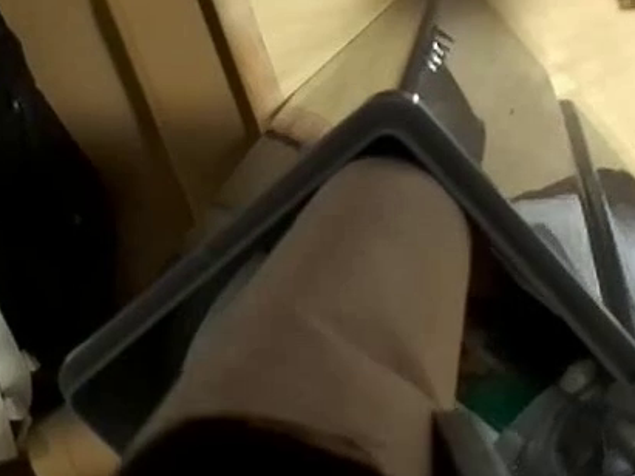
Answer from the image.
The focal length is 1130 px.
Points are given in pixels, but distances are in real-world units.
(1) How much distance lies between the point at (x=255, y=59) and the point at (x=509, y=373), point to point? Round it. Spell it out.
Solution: fourteen inches
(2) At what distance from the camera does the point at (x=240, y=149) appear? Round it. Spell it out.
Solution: thirty inches
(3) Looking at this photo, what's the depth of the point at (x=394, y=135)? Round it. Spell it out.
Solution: twelve inches
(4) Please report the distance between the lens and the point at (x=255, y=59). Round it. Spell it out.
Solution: twenty-six inches
